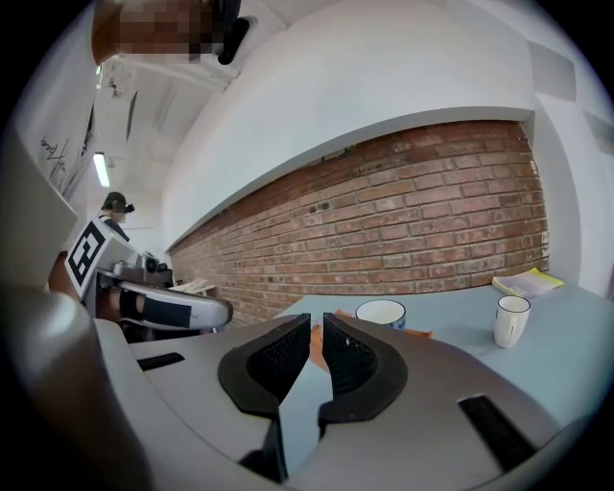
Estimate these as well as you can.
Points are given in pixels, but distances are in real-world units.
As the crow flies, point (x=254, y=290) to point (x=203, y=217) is 792 mm.
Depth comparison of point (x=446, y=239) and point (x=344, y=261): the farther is point (x=344, y=261).
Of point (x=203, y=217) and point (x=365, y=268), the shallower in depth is point (x=365, y=268).
